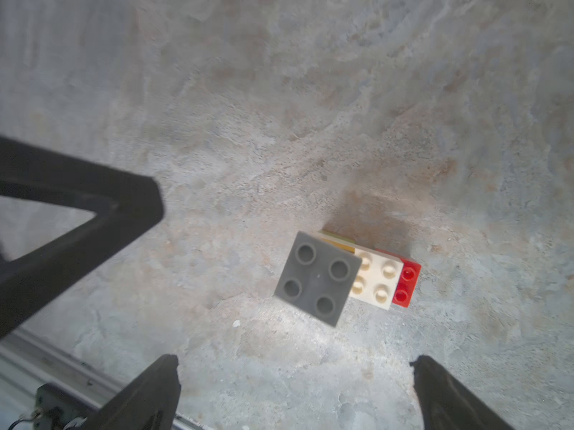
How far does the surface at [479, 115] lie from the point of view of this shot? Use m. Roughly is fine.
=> It's 0.19 meters away.
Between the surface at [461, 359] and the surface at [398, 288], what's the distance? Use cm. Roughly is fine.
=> My estimate is 10 centimeters.
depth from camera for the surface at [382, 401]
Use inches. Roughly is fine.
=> Its depth is about 9 inches.
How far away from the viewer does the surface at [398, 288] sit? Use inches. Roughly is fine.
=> That's 7 inches.
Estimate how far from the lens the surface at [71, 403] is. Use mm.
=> 319 millimeters or so.
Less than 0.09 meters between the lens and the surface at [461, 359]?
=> no
